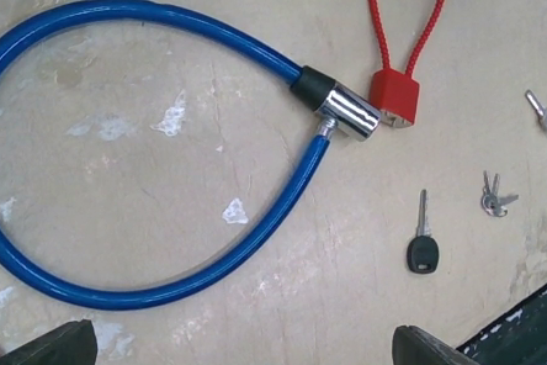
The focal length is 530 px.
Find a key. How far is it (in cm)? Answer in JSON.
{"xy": [424, 253], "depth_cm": 39.9}
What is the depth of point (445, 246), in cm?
41.5
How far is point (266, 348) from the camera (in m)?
0.360
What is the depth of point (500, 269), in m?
0.440
